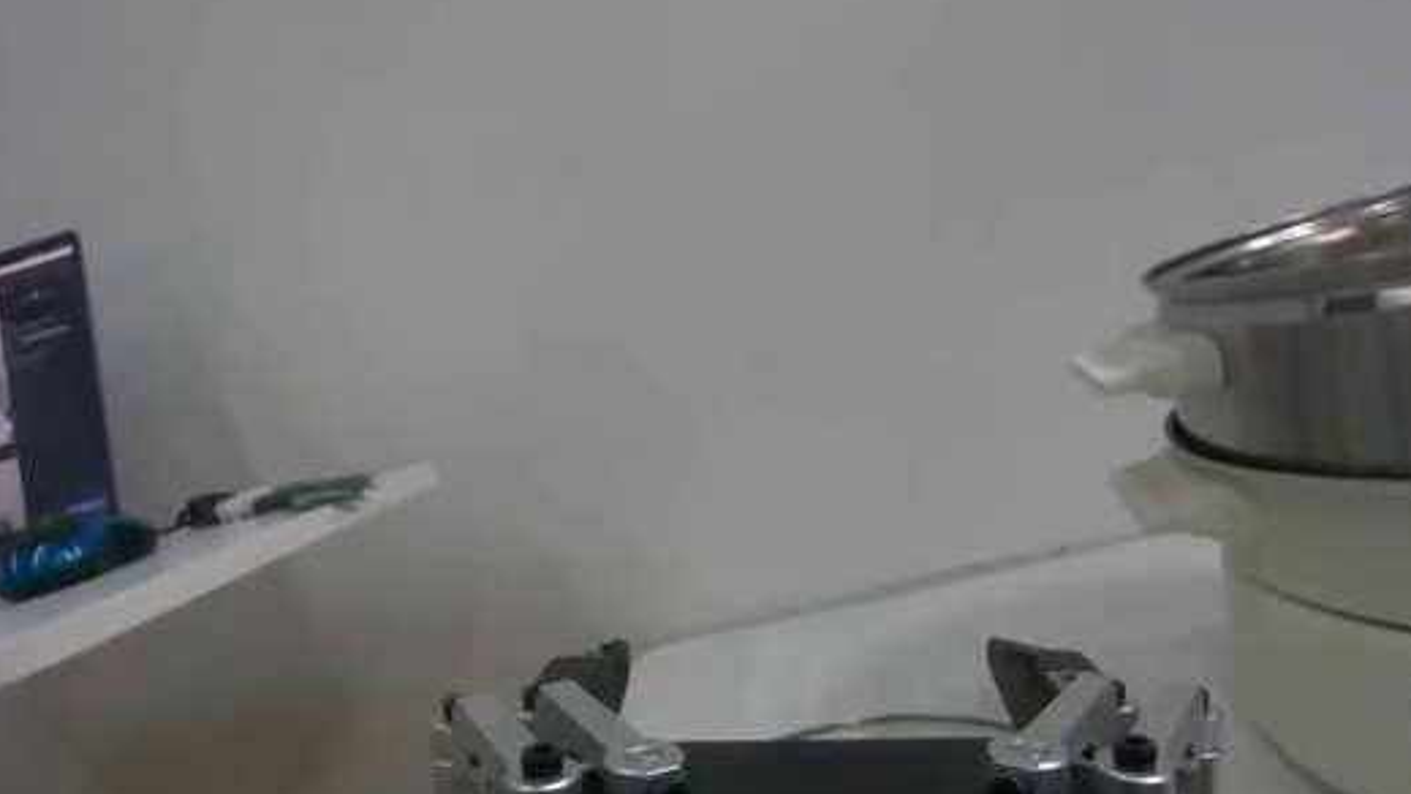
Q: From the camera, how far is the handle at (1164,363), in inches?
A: 13.6 inches.
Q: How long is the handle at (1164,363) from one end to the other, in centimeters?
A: 6.1 centimeters.
